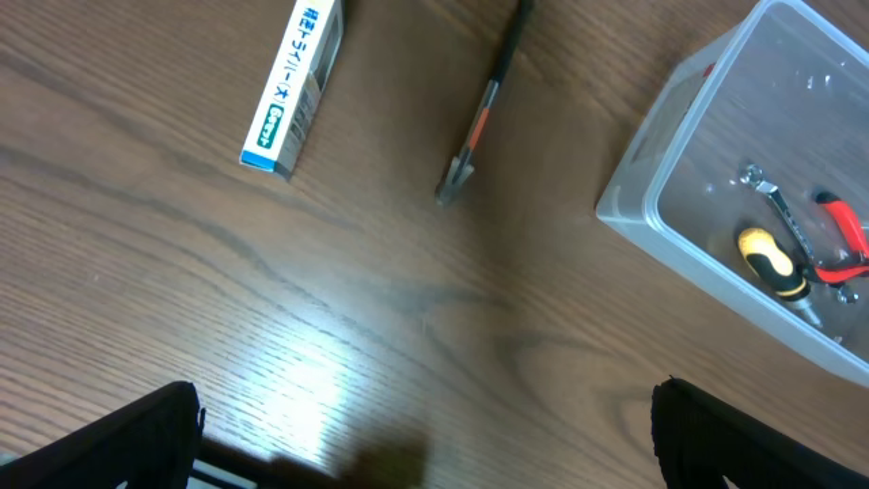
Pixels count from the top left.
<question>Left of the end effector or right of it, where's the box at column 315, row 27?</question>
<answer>left</answer>
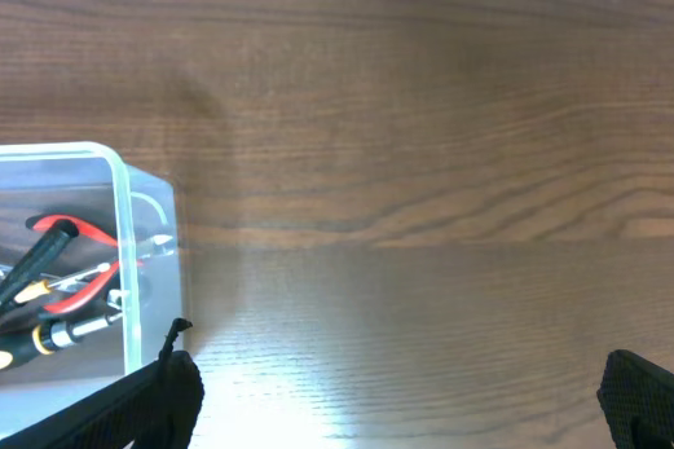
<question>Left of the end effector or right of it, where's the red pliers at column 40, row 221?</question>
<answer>left</answer>
